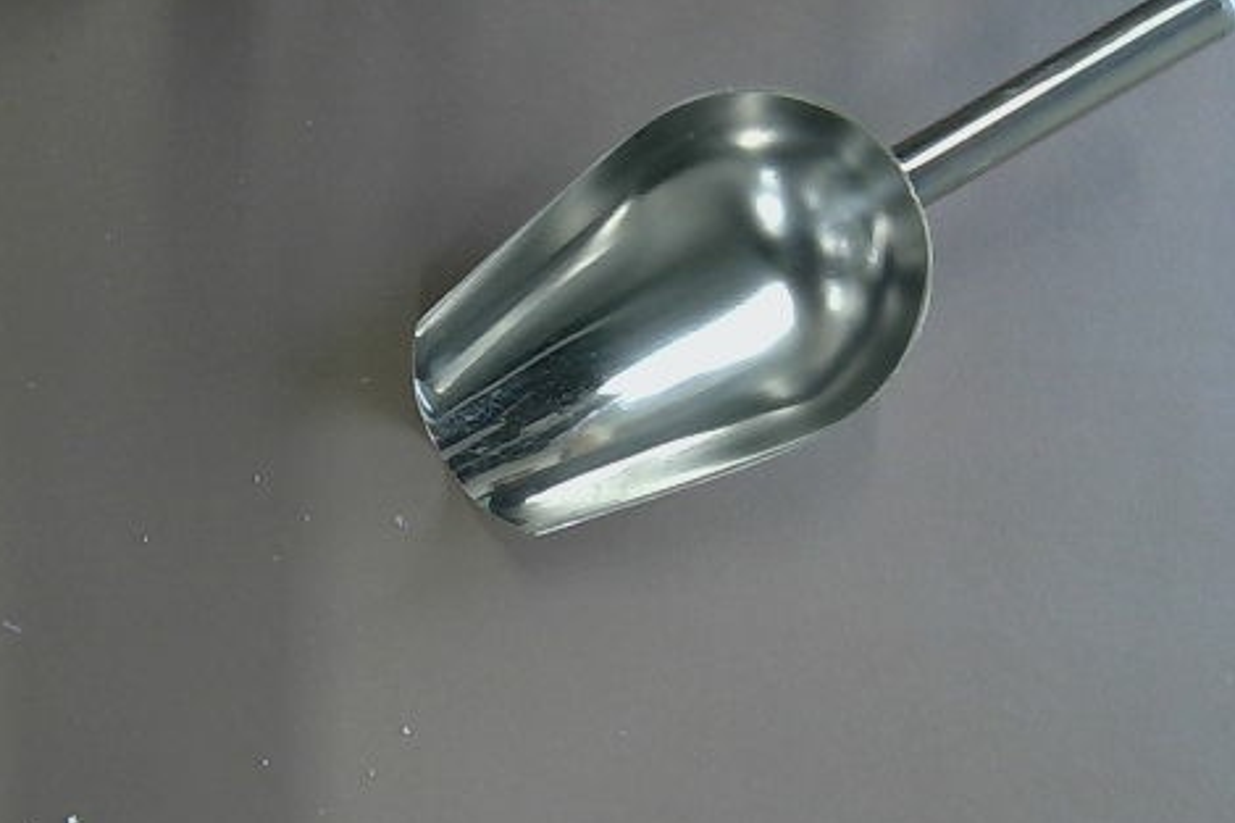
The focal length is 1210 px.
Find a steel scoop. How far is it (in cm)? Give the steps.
Pixel: (687, 316)
Edges: (738, 92), (916, 333)
Apparent size = √((916 − 738)² + (333 − 92)²) = 300 px
Physical size ≈ 8.1 cm
Depth = focal length × physical size / apparent size = 1210 × 8.1 / 300 = 32.7 cm
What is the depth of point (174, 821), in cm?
36.0
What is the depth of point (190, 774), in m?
0.360
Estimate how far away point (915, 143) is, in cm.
32.8
